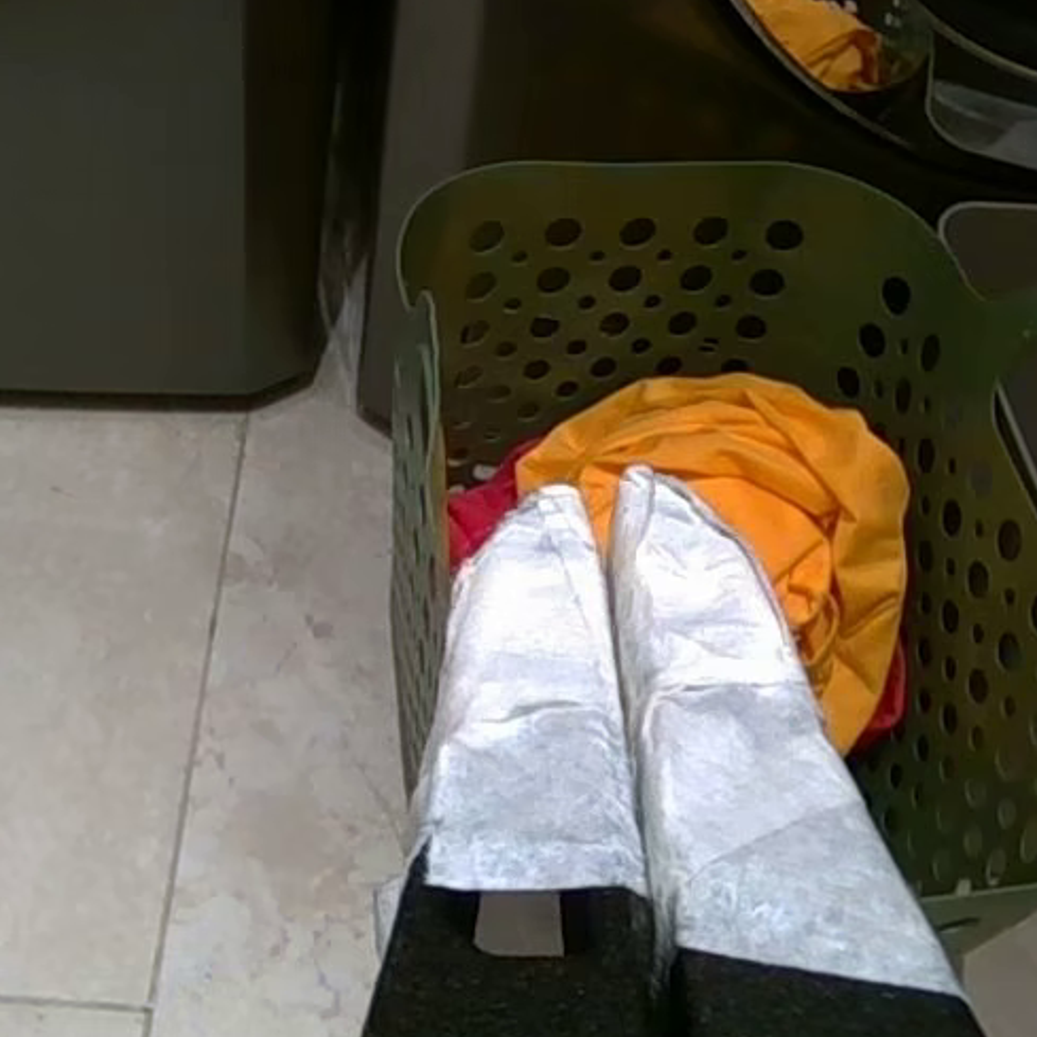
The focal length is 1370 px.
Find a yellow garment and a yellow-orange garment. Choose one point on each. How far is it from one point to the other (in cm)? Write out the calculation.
Yellow garment: at (817, 30), depth: about 67.4 cm
Yellow-orange garment: at (789, 465), depth: about 66.2 cm
Offset in the image plane: about 21.6 cm
Depth offset = 67.4 - 66.2 = 1.2 cm
Distance = sqrt(offset in the image plane^2 + depth offset^2) = sqrt(21.6^2 + 1.2^2) = 21.6 cm
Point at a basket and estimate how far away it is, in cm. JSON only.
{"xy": [592, 274], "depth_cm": 71.5}
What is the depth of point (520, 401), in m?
0.769
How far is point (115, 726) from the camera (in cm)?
79.4
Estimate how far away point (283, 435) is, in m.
0.944
